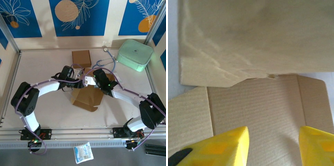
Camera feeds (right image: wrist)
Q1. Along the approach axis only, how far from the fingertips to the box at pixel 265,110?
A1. 8.1 centimetres.

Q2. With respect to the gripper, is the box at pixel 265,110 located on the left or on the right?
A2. Left.

